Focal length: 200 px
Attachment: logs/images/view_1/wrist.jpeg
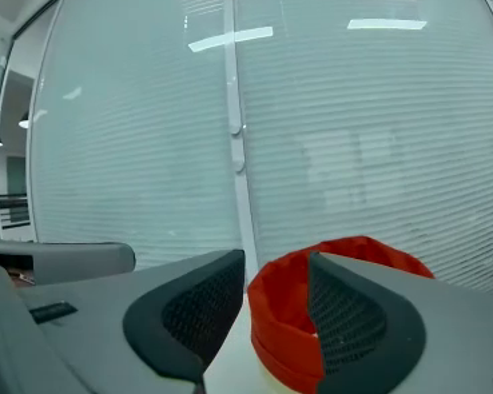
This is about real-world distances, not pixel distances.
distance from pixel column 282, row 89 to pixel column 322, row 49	6.5 in.
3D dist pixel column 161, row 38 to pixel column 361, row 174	29.2 in.
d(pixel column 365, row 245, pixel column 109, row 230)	28.8 in.
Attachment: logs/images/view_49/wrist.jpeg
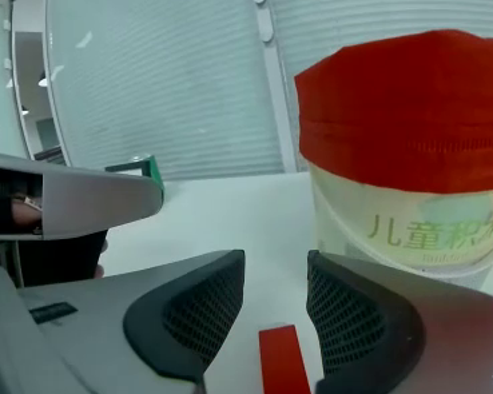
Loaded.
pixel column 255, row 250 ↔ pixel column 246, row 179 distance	9.5 in.
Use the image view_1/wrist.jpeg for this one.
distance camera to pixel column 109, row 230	25.2 in.
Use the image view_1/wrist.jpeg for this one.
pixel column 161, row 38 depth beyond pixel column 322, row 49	4.0 in.
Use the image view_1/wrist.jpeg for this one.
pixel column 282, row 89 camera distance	18.0 in.
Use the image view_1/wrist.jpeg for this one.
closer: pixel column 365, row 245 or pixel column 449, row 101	Pixel column 365, row 245.
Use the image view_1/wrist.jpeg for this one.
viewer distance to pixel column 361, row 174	17.4 in.
